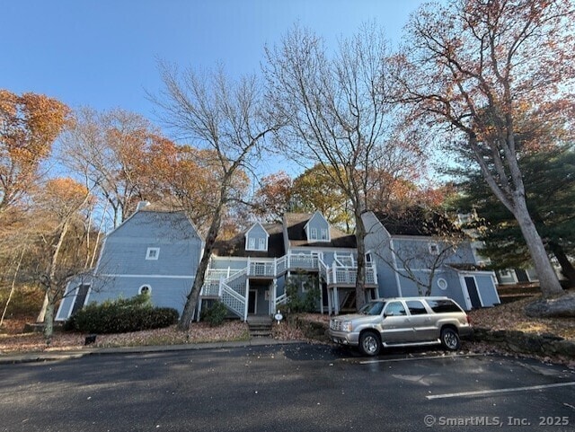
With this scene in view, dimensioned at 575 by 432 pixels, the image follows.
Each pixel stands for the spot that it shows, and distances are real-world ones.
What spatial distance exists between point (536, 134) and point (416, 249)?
30.3 feet

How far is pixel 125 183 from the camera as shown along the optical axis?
2433cm

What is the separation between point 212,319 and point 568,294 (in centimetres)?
1575

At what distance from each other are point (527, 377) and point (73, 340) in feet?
54.9

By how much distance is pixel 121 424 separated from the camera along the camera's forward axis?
410 cm

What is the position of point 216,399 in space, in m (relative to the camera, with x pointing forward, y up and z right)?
(4.97, -3.55, -1.38)

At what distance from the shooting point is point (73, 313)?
1503 cm

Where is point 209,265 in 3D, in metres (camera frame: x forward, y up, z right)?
(18.77, -3.61, -5.69)

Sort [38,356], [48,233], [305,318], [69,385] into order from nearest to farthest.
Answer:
1. [69,385]
2. [38,356]
3. [305,318]
4. [48,233]

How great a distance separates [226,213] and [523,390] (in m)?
15.2

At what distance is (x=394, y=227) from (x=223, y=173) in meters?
13.0

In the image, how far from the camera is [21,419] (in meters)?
4.37

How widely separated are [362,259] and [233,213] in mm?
9931

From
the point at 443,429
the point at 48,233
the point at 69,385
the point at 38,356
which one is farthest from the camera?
the point at 48,233

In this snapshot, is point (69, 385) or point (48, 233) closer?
point (69, 385)

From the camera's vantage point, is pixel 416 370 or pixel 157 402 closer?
pixel 157 402

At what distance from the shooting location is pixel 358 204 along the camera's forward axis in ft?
45.7

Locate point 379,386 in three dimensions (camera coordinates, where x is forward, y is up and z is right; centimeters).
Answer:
(543, -361, 195)

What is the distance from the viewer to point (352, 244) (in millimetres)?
21781

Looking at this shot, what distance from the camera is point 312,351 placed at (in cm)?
895

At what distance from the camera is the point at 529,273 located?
25.4m

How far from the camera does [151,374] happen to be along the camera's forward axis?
267 inches

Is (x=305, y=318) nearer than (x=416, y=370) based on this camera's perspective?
No
